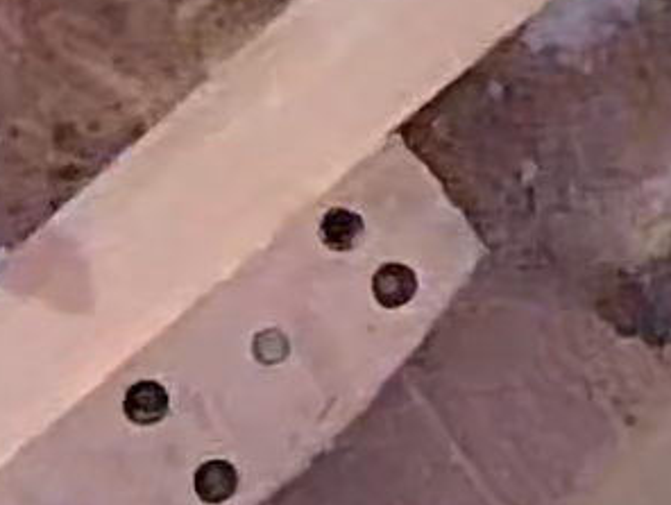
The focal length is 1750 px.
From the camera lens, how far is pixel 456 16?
0.590m

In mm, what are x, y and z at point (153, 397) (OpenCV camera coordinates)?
(-60, 48, 574)

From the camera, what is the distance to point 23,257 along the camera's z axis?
57.7cm

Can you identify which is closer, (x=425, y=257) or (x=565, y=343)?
(x=425, y=257)

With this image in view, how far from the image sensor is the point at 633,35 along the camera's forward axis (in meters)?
0.652

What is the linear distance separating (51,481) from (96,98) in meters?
0.145

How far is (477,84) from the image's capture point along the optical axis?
2.112ft

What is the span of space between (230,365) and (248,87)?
0.304 ft

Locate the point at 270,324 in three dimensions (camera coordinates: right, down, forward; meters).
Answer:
(-0.021, 0.024, 0.578)

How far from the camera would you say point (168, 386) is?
0.574m

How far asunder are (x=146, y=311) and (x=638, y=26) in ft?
0.702

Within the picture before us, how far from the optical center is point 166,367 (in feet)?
1.881

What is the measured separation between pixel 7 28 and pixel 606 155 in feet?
0.729

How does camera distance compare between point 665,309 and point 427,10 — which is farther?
point 665,309

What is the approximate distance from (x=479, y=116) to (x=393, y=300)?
9.4 centimetres

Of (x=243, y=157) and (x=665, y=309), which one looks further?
(x=665, y=309)

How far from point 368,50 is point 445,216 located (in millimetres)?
60

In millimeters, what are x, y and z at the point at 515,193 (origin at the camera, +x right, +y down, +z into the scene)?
(65, -21, 652)

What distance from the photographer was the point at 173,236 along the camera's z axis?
574 millimetres

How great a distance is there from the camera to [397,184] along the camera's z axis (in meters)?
0.581

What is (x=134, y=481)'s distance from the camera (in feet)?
1.886
